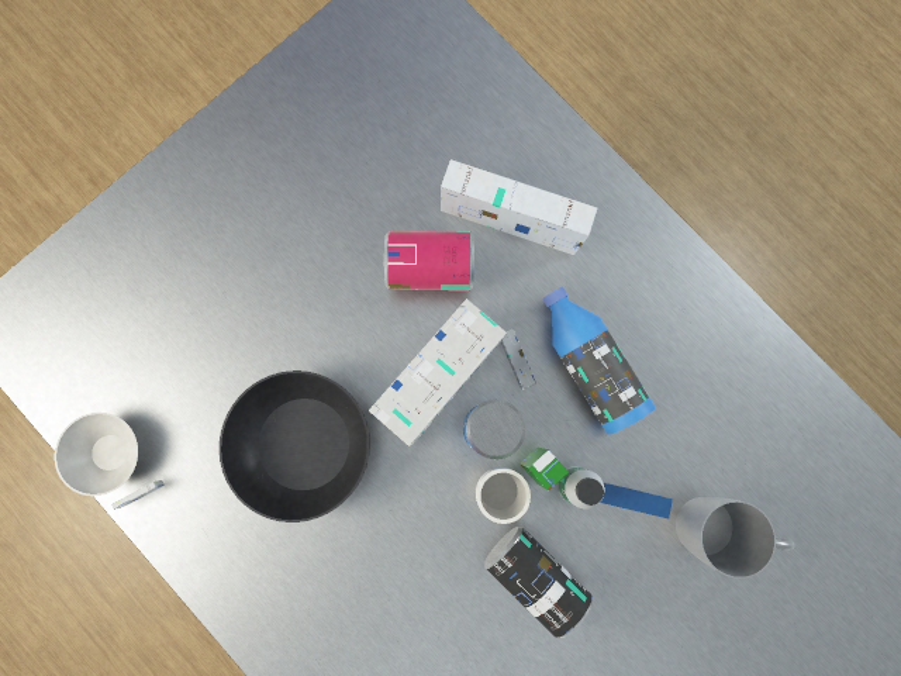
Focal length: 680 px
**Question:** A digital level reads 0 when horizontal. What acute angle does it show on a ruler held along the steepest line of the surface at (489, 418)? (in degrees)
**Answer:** 0

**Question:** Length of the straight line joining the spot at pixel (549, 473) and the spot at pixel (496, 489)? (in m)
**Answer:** 0.109

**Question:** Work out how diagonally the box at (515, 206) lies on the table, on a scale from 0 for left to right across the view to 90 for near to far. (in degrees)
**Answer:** 19

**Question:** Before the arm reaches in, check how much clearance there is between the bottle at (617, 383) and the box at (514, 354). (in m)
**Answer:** 0.038

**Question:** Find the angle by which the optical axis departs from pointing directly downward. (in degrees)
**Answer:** 7

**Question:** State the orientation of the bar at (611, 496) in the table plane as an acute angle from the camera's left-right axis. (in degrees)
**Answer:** 13

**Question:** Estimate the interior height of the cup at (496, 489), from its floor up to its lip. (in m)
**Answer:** 0.064

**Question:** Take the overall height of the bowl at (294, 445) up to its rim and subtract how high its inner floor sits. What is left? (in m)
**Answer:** 0.056

